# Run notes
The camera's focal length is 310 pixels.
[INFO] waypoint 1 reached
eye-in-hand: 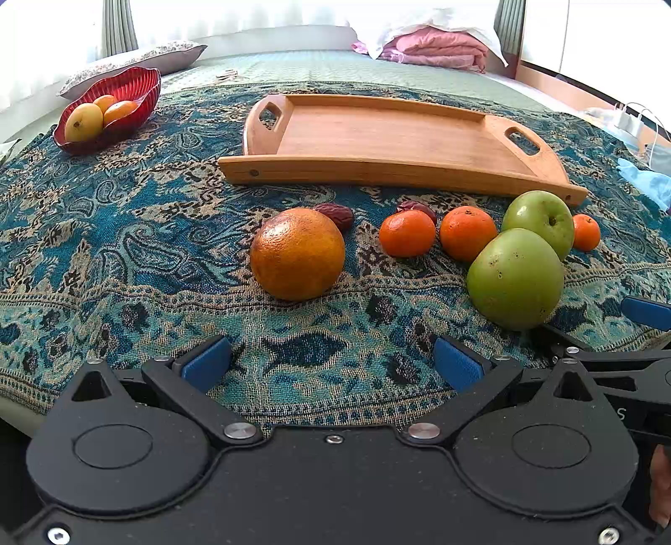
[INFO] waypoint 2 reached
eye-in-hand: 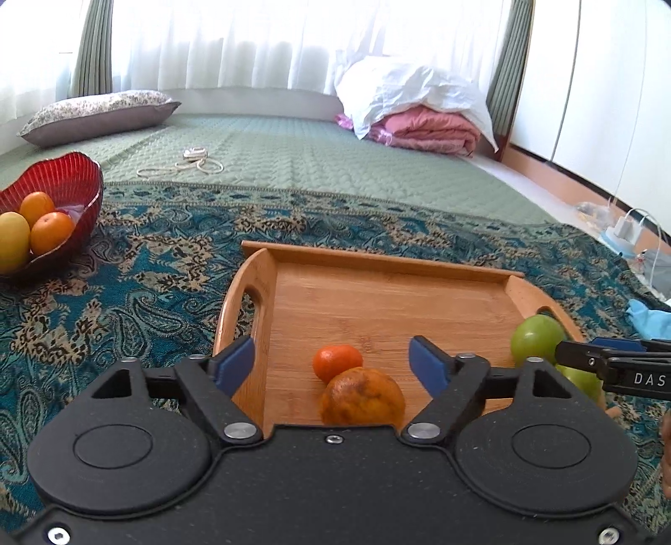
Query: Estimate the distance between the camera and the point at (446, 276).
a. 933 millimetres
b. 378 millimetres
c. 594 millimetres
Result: b
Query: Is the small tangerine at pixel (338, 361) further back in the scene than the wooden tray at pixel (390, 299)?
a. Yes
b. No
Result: b
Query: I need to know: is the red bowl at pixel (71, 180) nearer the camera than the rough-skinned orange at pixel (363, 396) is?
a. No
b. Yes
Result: a
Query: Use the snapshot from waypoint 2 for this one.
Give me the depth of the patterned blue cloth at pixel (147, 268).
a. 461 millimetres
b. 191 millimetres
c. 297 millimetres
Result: c
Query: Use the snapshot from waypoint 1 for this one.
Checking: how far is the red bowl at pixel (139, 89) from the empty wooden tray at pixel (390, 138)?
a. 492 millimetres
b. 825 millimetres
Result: a
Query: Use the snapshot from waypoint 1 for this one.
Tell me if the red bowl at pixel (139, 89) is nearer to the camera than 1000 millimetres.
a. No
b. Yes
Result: b
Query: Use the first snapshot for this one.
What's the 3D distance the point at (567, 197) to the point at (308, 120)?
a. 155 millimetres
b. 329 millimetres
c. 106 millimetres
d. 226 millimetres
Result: b
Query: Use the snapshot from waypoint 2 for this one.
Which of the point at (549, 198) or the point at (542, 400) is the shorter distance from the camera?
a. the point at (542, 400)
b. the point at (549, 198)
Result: a
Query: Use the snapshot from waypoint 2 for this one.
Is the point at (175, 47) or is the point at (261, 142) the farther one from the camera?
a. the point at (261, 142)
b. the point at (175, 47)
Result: b
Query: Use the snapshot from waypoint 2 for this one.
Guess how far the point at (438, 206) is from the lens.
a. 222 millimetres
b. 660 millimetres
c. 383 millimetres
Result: b
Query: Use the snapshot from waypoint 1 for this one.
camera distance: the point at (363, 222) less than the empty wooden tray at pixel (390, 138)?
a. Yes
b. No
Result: a
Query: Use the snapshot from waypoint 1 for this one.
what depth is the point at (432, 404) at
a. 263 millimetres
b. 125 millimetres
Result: b
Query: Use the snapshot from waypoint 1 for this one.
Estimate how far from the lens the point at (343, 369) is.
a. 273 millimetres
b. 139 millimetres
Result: b
